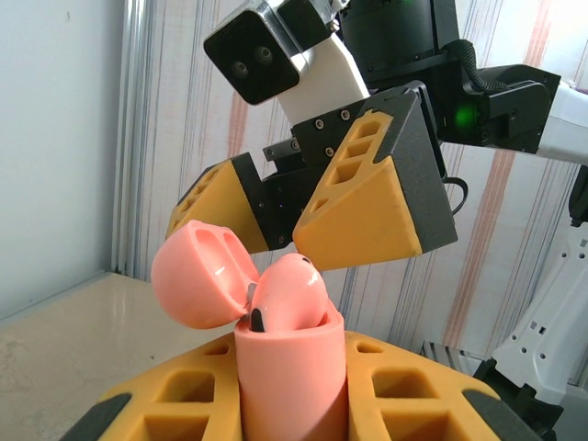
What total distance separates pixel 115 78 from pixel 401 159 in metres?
0.88

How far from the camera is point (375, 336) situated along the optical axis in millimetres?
772

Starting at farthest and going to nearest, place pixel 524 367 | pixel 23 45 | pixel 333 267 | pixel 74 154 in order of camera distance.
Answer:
pixel 74 154 > pixel 23 45 > pixel 524 367 > pixel 333 267

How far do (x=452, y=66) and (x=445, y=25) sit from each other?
26 mm

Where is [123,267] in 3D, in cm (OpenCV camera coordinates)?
(-41.4, 12.3, 88.5)

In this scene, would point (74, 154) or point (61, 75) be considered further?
point (74, 154)

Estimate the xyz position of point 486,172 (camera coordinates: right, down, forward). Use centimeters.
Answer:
(36.9, -8.6, 67.0)

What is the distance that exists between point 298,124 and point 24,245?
737 mm

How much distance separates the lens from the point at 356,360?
0.235ft

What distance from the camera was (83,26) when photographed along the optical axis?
0.70 m

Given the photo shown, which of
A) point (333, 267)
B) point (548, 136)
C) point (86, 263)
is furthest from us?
point (86, 263)

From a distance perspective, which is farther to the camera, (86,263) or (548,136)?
(86,263)

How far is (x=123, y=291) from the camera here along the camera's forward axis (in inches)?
29.66

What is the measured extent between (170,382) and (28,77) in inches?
30.05

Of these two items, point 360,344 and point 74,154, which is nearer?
point 360,344

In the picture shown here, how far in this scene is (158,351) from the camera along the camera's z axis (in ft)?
1.92

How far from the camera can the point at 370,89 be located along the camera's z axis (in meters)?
0.23

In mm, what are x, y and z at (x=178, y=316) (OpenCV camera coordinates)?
(-21, 18, 67)

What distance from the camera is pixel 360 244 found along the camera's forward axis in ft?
0.38

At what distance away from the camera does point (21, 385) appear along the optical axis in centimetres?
47.2

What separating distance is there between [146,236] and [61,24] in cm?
46.2

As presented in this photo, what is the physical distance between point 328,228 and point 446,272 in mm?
684

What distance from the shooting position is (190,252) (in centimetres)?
6.3
